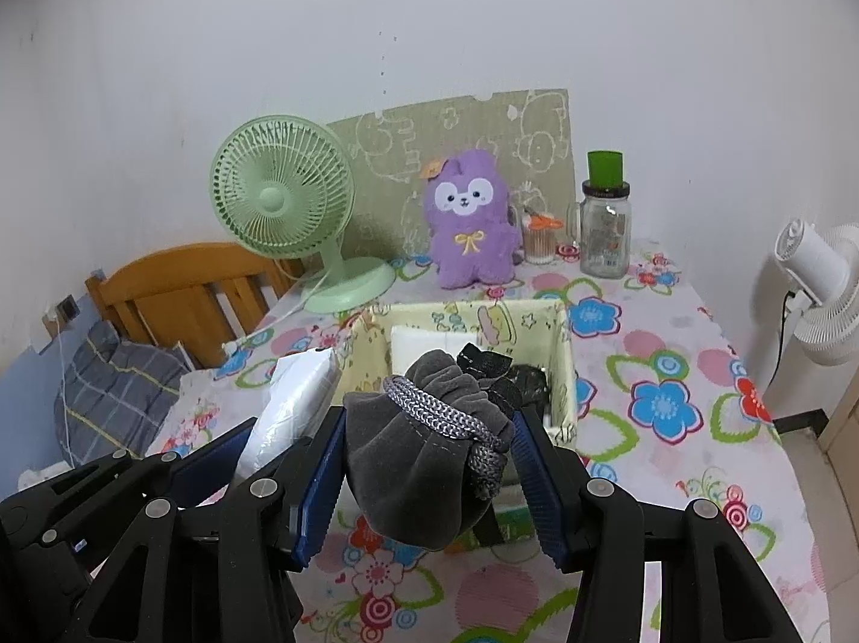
the purple plush toy span across - 12 cm
farther from camera (the green desk fan vs the dark grey drawstring pouch) - The green desk fan
the purple plush toy camera range - 54 cm
